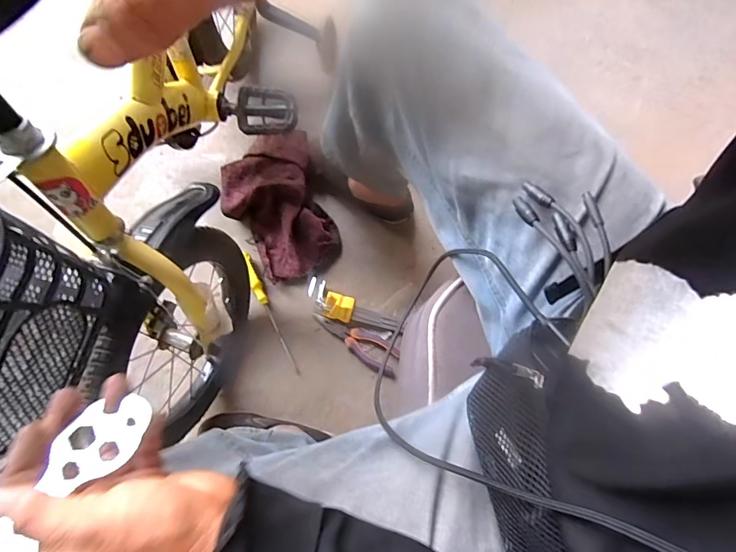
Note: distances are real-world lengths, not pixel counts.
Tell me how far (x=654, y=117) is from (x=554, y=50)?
279 mm

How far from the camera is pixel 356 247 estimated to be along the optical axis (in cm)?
84.8

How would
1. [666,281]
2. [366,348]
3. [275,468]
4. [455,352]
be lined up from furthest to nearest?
1. [366,348]
2. [455,352]
3. [275,468]
4. [666,281]

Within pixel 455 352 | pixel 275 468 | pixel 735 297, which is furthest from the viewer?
pixel 455 352

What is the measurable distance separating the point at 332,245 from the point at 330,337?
176 mm

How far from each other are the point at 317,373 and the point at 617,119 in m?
0.883

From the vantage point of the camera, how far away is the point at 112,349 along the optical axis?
0.445 metres

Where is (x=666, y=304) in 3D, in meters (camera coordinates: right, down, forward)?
(0.151, 0.015, 0.208)

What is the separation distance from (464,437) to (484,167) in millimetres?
245

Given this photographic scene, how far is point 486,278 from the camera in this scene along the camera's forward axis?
0.433m

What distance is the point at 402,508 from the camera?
1.022 ft

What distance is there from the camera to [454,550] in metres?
0.297

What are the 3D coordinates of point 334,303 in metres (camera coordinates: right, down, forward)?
(-0.062, 0.050, 0.761)

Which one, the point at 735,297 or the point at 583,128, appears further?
the point at 583,128

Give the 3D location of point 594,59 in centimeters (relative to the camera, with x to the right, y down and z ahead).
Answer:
(54.5, -52.2, 98.7)

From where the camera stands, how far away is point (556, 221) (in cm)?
32.3

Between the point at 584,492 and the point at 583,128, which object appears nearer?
the point at 584,492

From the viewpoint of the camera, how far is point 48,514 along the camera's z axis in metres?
0.200

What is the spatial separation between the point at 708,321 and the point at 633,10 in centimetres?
111.5

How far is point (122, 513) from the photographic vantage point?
0.666 feet

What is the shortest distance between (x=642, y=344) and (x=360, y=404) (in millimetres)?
594

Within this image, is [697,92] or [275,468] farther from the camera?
[697,92]

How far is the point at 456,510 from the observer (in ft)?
1.040
